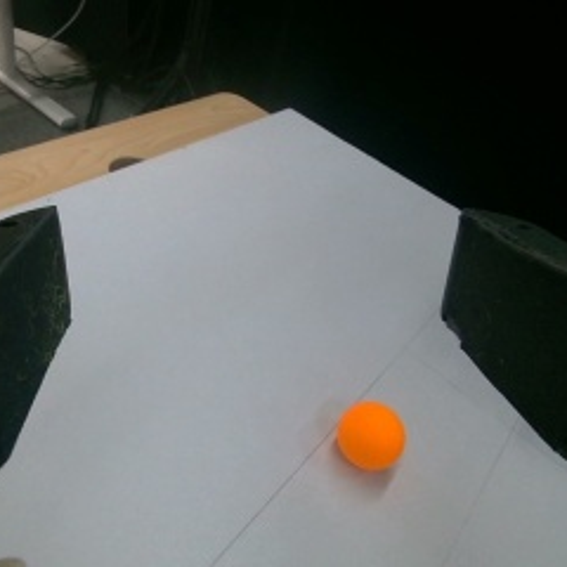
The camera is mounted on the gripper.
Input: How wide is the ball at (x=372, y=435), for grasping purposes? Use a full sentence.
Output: A gripper closing on the ball at (x=372, y=435) needs an opening of about 0.040 metres.
